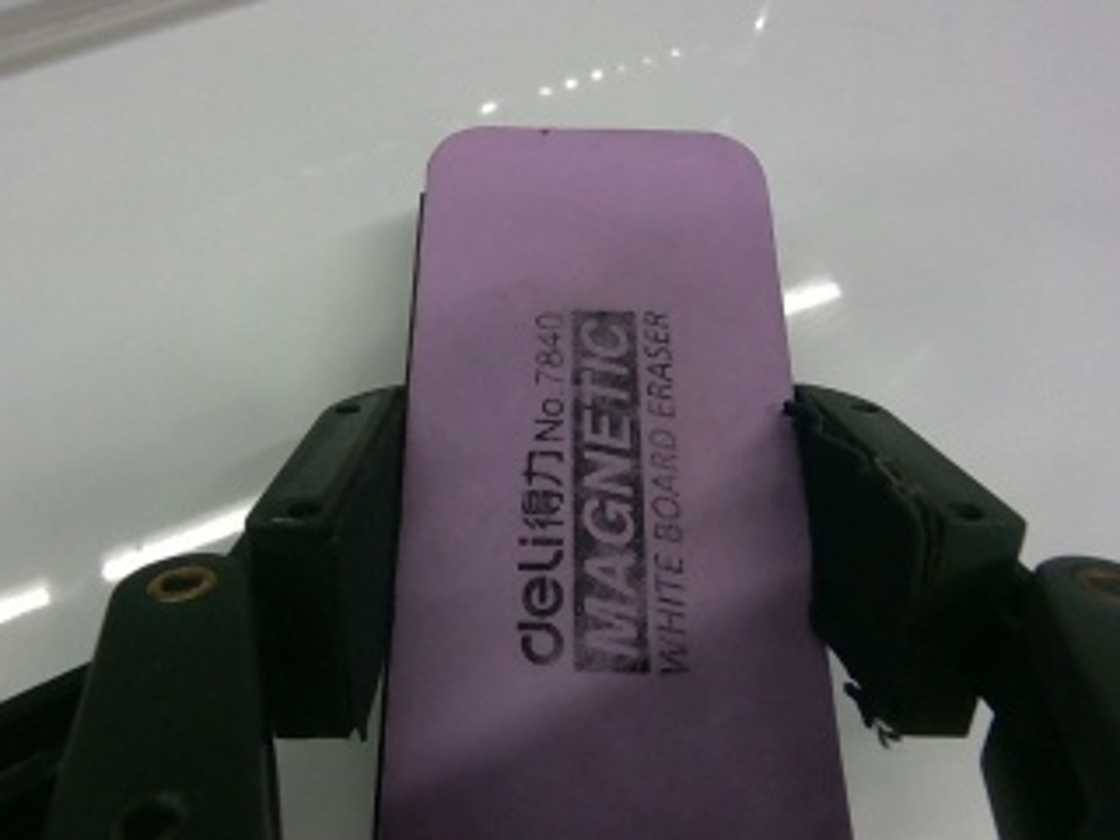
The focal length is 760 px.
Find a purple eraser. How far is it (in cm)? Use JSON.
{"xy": [610, 698], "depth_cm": 7.7}
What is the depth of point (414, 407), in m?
0.089
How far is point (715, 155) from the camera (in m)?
0.103
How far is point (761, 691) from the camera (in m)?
0.079
